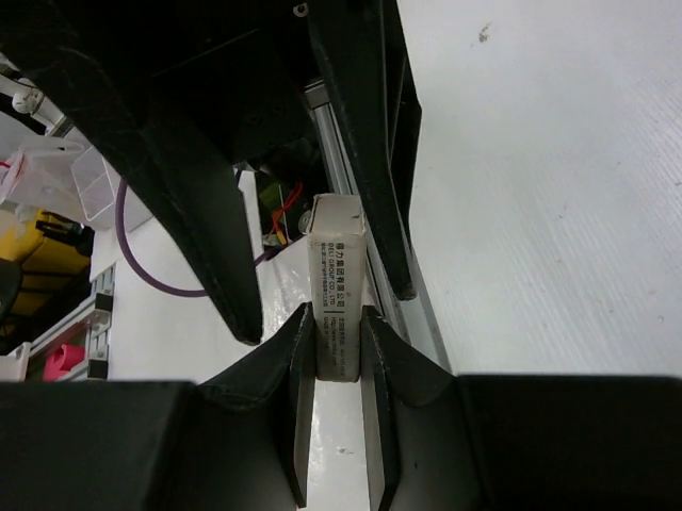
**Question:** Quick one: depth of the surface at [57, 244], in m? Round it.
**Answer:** 2.65 meters, roughly.

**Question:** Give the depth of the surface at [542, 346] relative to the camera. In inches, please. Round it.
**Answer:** That's 12 inches.

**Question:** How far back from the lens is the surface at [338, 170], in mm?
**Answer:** That's 484 millimeters.

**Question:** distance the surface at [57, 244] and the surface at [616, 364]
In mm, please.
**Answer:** approx 3098 millimeters

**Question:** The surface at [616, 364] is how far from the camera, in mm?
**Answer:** The surface at [616, 364] sits about 268 millimeters away.

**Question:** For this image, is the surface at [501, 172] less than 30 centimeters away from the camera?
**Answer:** no

